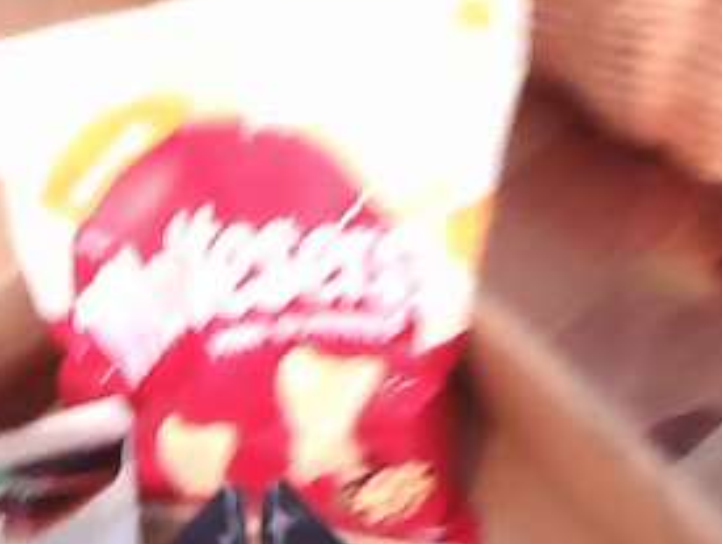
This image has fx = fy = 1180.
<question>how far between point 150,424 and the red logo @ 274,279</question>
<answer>Approx. 6.1 cm</answer>
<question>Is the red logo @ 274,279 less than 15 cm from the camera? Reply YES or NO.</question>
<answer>NO</answer>
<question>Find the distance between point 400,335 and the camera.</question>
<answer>Approx. 28.7 cm</answer>
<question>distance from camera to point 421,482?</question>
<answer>Approx. 30.6 cm</answer>
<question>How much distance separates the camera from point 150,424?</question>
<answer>Approx. 31.5 cm</answer>
